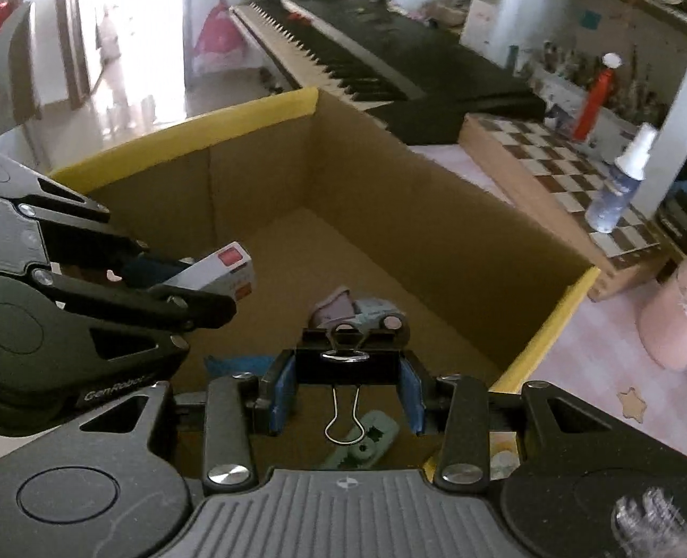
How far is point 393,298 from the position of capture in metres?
0.32

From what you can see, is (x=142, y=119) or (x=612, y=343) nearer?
(x=612, y=343)

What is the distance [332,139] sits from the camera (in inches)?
11.85

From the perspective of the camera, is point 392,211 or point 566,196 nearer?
point 392,211

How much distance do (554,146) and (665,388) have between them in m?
0.34

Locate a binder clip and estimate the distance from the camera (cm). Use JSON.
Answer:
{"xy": [348, 363], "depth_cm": 13.2}

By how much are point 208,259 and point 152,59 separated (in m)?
2.93

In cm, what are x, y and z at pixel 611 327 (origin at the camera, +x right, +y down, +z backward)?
(26.3, 5.0, -32.4)

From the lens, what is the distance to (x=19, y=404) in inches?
2.67

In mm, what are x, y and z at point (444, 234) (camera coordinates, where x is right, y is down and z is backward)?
(68, -29, -259)

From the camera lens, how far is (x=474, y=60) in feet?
2.06

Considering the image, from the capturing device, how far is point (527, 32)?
24.49 inches

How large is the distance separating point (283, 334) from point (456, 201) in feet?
0.49

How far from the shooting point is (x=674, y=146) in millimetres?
328

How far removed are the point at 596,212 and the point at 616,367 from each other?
0.15m

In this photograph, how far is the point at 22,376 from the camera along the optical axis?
69mm

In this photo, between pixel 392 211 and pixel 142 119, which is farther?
pixel 142 119

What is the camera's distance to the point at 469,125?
48.0 centimetres
